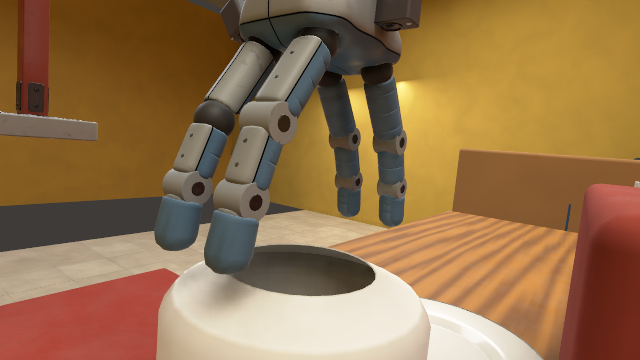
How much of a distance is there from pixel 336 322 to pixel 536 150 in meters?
4.22

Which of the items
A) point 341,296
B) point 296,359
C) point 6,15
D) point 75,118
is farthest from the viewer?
point 75,118

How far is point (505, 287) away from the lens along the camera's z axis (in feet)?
2.00

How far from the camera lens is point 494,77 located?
3.91 m

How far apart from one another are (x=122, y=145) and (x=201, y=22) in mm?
2385

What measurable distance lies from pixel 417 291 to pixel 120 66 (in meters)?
5.51

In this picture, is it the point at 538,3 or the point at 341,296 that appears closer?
the point at 341,296

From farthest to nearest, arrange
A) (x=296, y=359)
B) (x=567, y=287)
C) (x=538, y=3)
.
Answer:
(x=538, y=3) > (x=567, y=287) > (x=296, y=359)

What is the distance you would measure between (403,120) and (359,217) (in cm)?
145.9

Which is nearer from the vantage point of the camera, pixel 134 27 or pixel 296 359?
pixel 296 359

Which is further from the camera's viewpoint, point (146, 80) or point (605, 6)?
point (146, 80)

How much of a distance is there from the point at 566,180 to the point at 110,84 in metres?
5.30

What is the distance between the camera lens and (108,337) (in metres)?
0.33

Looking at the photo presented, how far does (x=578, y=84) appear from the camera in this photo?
136.50 inches

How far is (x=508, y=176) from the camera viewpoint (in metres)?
1.55

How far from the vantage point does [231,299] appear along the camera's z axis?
0.15 metres

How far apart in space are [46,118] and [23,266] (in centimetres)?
272.0

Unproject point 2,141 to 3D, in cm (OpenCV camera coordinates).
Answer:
(-360.1, -43.7, 400.5)

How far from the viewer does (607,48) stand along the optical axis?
3330 millimetres

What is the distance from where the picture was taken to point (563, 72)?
11.605 ft

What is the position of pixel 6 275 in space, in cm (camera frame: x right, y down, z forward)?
(-201.0, 61.2, 226.4)

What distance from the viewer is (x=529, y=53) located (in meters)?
3.71

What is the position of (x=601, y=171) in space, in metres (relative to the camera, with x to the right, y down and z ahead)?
(1.081, -0.033, 1.357)
